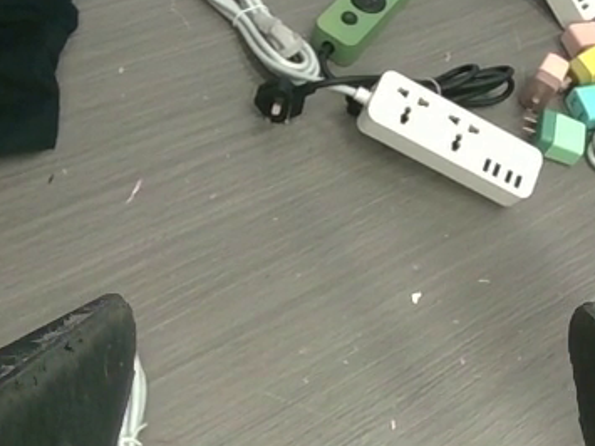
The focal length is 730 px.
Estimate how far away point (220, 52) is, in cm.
66.4
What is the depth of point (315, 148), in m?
0.639
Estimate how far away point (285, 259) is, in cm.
58.0
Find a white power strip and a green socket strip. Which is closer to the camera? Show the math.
White power strip: pixel (418, 123), depth ≈ 60.0 cm
Green socket strip: pixel (354, 19), depth ≈ 69.0 cm
Depths: 60.0 < 69.0
Closer to the camera: white power strip
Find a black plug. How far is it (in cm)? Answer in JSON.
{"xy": [280, 98], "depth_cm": 62.1}
